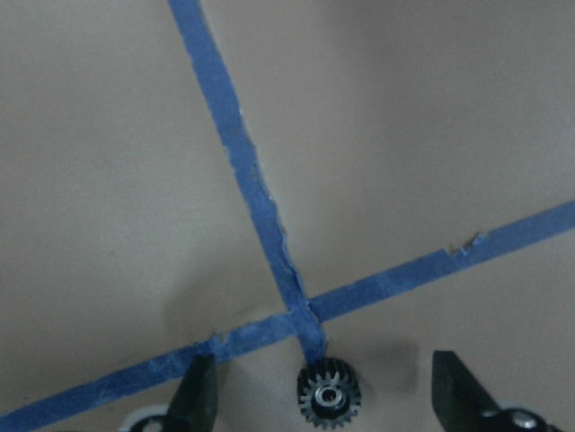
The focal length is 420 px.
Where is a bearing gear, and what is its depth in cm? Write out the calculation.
Pixel: (328, 389)
Edge pixels: (298, 404), (358, 384)
Size in pixels = √((358 - 298)² + (404 - 384)²) = 63 px
Real size ≈ 2.2 cm
Depth = focal length × real size / size in pixels = 420 × 2.2 / 63 = 14.7 cm
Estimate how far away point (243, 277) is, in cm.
14.6
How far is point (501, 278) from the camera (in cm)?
14.9
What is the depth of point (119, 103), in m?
0.136
